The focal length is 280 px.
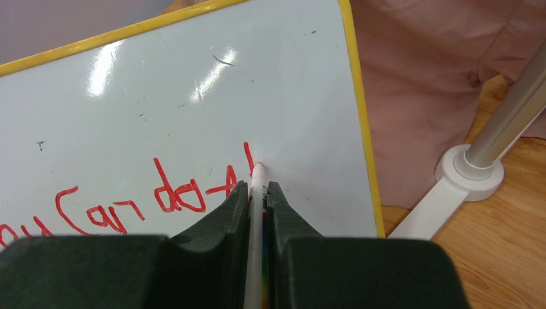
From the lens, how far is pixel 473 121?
1.119 feet

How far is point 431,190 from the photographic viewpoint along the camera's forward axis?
0.968 ft

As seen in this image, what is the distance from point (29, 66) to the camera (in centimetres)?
16.4

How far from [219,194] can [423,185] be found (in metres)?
0.237

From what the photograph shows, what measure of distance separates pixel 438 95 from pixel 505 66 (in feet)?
0.230

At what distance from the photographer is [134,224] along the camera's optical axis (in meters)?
0.205

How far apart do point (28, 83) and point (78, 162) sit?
0.181ft

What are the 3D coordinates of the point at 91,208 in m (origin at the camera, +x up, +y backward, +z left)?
(-0.041, -0.200, 0.130)

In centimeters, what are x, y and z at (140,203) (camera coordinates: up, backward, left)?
(-3.7, -20.0, 9.4)

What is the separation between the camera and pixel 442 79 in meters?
0.309

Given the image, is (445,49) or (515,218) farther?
(515,218)

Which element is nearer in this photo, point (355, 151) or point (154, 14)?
point (355, 151)

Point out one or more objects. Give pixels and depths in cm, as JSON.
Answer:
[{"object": "thin white marker", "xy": [256, 212], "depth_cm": 12.4}]

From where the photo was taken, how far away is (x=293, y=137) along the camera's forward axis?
0.611 ft

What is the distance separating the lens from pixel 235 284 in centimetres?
8.7

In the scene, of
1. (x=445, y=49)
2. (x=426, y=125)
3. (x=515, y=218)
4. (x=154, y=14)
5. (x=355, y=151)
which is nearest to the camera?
(x=355, y=151)

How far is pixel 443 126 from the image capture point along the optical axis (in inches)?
13.23

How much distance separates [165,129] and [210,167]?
3.9cm
